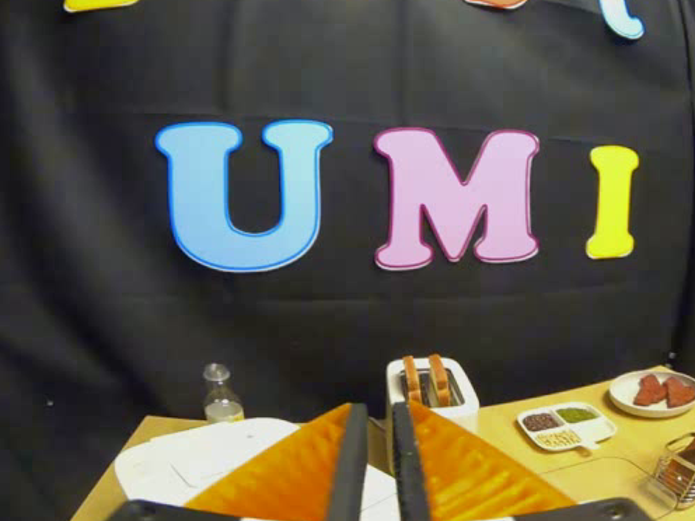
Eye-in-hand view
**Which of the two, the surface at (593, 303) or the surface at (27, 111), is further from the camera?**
the surface at (593, 303)

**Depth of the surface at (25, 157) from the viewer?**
68.7 centimetres

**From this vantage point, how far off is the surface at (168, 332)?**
79.6 centimetres

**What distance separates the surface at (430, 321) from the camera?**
88.5 centimetres

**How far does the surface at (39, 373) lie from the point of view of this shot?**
74.6 centimetres

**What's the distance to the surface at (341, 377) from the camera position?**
87.6 centimetres

